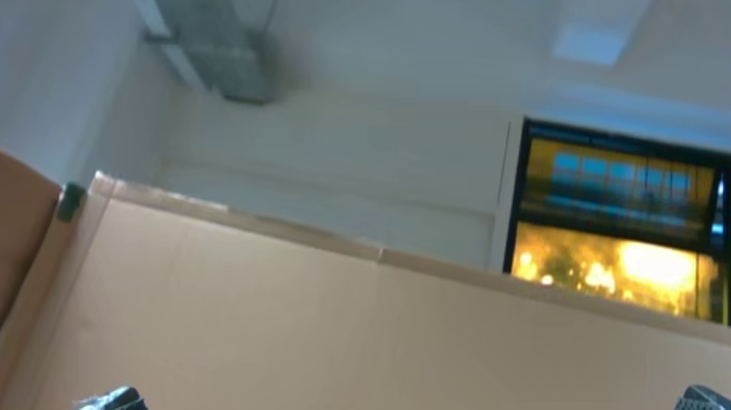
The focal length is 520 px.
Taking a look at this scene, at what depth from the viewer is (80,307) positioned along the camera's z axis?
867 millimetres

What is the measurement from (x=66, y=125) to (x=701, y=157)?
119.65 inches

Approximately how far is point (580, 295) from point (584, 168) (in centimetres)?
190.2

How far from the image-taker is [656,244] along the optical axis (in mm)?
2409

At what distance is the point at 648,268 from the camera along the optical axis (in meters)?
2.394

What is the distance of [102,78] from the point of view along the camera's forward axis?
2474mm

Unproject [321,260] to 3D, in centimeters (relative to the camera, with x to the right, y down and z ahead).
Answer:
(-7.2, 9.5, 88.3)

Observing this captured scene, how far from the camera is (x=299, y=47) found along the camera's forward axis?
2629mm

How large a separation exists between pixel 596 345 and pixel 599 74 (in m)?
1.815

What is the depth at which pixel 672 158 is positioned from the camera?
2.532 m

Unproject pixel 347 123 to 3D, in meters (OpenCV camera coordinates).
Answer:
(-0.088, -0.418, 2.728)

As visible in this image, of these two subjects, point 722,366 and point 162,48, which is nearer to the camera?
point 722,366

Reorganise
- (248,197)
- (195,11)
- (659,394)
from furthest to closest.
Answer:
(248,197) → (195,11) → (659,394)

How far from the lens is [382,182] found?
260.4 cm

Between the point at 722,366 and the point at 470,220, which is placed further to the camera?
the point at 470,220

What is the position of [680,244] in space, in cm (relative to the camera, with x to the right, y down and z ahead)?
(154.9, 19.3, 239.1)

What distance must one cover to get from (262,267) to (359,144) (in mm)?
1851

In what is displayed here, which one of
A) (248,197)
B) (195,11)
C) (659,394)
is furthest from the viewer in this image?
(248,197)

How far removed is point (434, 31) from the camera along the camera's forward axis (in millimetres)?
2400

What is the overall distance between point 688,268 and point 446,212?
1225 mm

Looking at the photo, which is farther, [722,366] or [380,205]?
[380,205]

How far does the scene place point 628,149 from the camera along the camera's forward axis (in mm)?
2569

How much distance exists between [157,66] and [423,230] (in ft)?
5.199
